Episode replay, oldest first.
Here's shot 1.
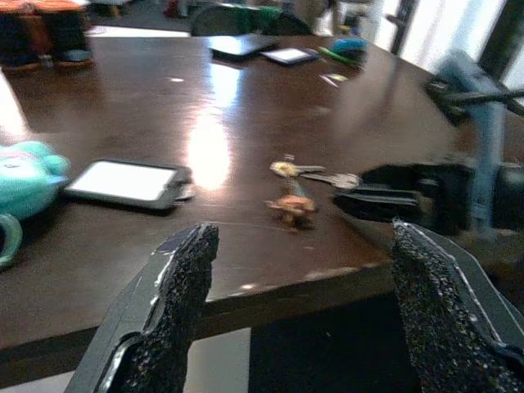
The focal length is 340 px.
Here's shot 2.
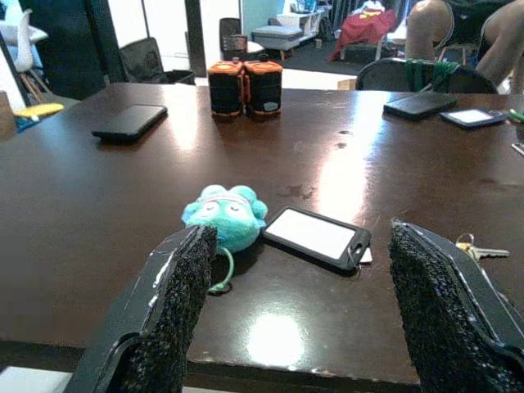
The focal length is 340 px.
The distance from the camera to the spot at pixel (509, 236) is thirty-six centimetres.
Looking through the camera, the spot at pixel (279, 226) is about thirty-seven centimetres away.
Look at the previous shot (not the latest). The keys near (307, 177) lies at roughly thirty-five centimetres from the camera.
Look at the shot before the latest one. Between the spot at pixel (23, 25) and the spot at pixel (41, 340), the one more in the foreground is the spot at pixel (41, 340).
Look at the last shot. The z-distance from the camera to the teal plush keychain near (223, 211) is thirty-two centimetres.
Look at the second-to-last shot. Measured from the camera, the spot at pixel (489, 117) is twenty-one centimetres away.
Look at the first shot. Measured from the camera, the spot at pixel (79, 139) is thirty-nine centimetres away.
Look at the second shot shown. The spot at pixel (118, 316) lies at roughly seven centimetres from the camera.
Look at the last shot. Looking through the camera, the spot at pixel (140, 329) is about seven centimetres away.
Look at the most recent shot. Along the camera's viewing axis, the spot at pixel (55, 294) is thirty centimetres out.
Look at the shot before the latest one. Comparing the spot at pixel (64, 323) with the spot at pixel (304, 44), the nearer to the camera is the spot at pixel (64, 323).
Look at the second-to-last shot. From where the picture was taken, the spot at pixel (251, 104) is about fifty centimetres away.
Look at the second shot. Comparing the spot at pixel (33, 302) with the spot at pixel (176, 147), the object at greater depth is the spot at pixel (176, 147).
